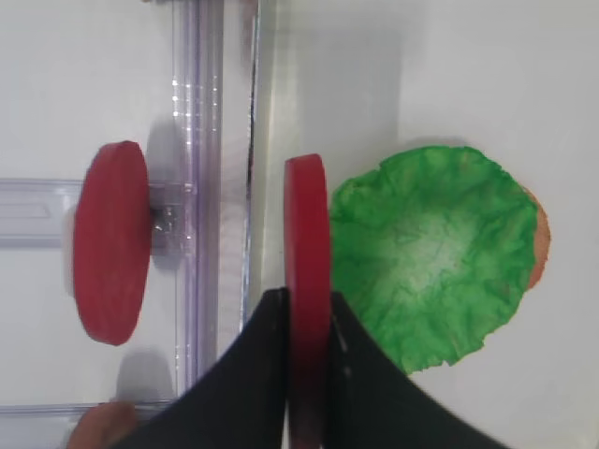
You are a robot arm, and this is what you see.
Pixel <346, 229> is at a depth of 21.9 centimeters.
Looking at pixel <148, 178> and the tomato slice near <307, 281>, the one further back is pixel <148, 178>.
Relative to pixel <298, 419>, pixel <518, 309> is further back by 16.9 centimeters.
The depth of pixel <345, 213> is 21.6 centimeters.
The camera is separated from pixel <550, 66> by 22.8 centimeters.
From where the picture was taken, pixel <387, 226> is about 22.1 centimeters away.
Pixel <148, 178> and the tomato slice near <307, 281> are 15.2 centimeters apart.
